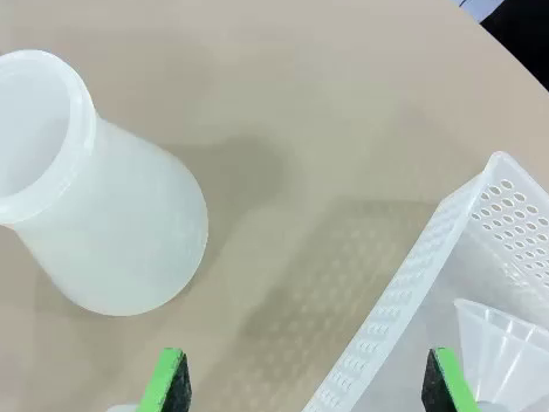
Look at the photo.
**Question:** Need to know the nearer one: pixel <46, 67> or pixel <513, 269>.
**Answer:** pixel <46, 67>

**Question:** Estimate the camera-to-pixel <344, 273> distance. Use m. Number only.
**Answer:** 0.271

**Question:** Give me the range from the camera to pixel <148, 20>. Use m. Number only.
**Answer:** 0.289

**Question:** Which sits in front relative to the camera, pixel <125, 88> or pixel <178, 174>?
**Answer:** pixel <178, 174>

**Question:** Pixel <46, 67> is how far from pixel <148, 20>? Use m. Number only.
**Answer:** 0.220

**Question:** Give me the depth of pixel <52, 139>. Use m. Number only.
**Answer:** 0.099

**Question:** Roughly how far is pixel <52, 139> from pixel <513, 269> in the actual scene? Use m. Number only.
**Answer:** 0.313

